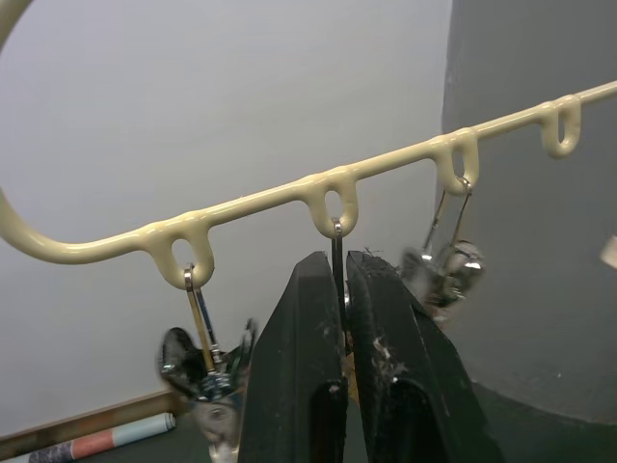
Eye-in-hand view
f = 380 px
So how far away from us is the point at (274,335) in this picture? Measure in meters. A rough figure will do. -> 0.07
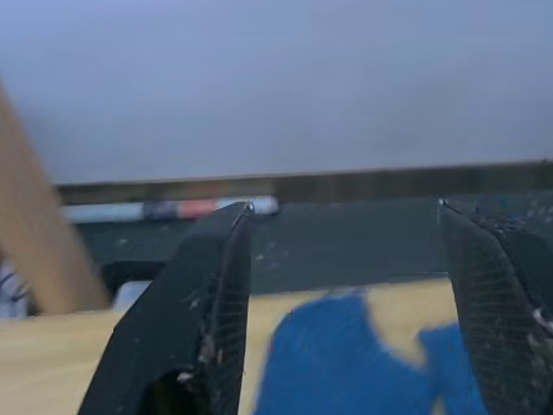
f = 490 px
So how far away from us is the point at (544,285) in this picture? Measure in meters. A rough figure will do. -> 0.07
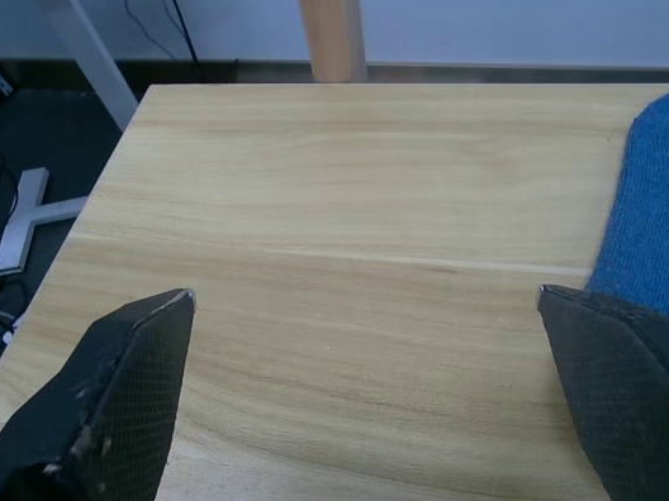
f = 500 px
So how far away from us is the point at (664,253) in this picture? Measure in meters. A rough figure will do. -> 0.15
